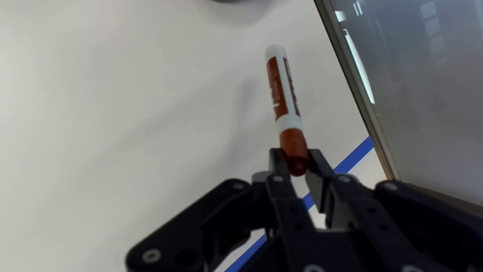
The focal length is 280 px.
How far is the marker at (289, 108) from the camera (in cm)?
18.7
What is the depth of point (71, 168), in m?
0.271
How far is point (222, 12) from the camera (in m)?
0.309
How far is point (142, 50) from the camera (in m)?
0.280
